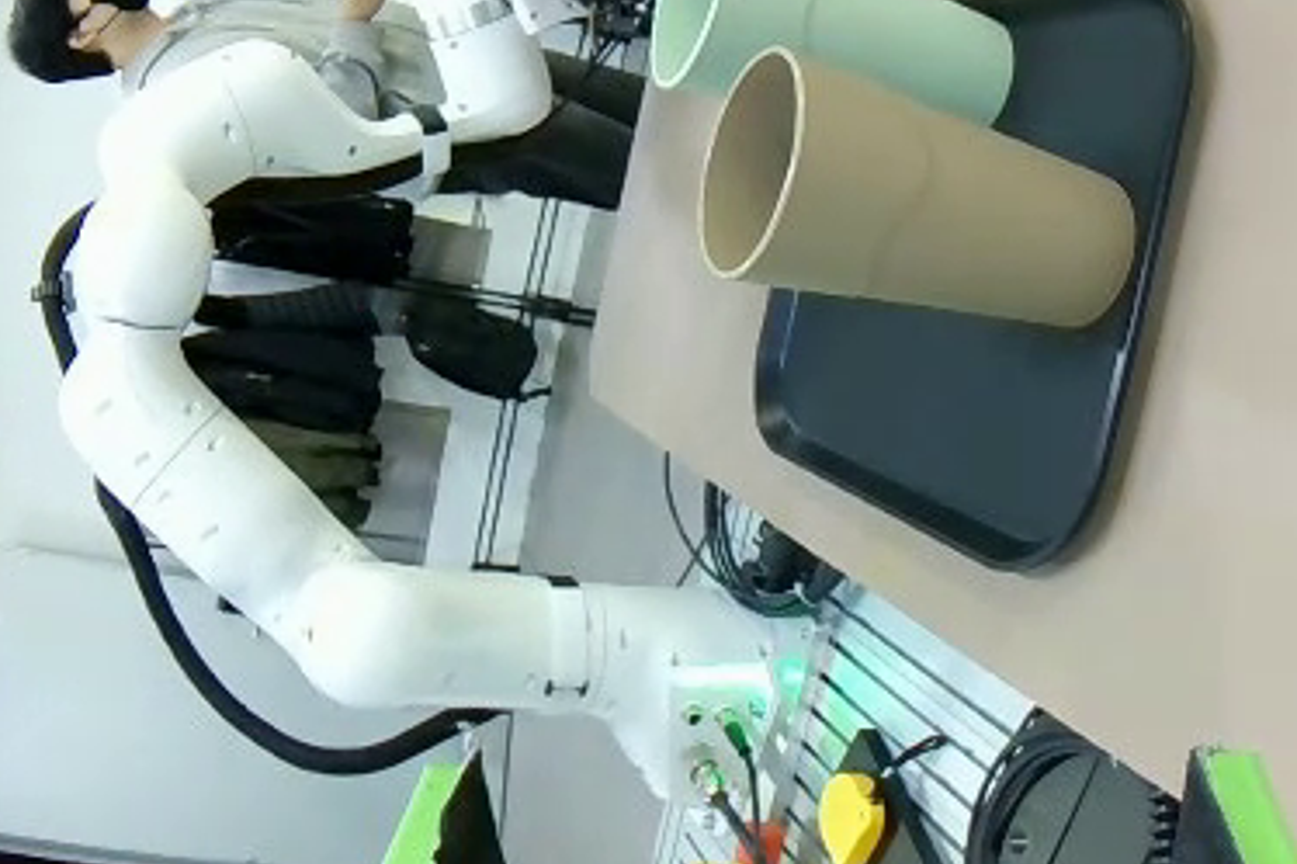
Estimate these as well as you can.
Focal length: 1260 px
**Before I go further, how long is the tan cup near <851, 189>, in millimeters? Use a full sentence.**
The longest measurement of the tan cup near <851, 189> is around 169 millimeters.

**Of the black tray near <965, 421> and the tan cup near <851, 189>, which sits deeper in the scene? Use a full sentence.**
Ranking the black tray near <965, 421> and the tan cup near <851, 189> by depth, the farther comes out as the black tray.

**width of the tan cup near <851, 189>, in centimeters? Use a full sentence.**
Width-wise, the tan cup near <851, 189> comes in at 7 centimeters.

